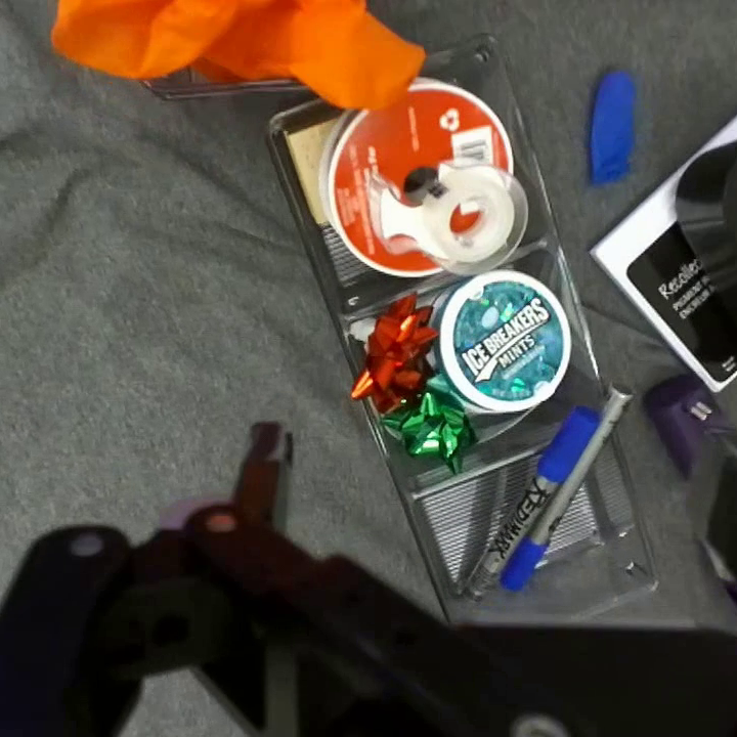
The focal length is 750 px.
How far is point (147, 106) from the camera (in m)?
0.412
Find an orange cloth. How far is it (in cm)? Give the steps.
Position in the image: (319, 42)
Edge pixels: (53, 43), (424, 56)
Apparent size = √((424 - 53)² + (56 - 43)²) = 371 px
Real size ≈ 16.1 cm
Depth = focal length × real size / apparent size = 750 × 16.1 / 371 = 32.5 cm
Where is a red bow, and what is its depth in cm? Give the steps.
Position in the image: (392, 380)
Edge pixels: (380, 411), (416, 300)
Apparent size = √((416 - 380)² + (411 - 300)²) = 117 px
Real size ≈ 6.5 cm
Depth = focal length × real size / apparent size = 750 × 6.5 / 117 = 41.7 cm
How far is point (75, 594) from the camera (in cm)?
9.6
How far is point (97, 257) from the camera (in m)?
0.431
